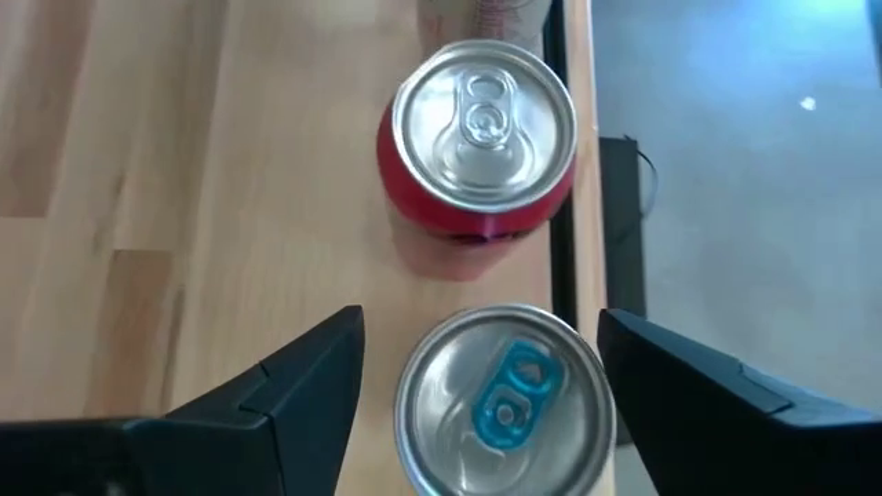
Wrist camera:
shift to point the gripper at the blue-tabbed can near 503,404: 2 millimetres right, 15 millimetres down
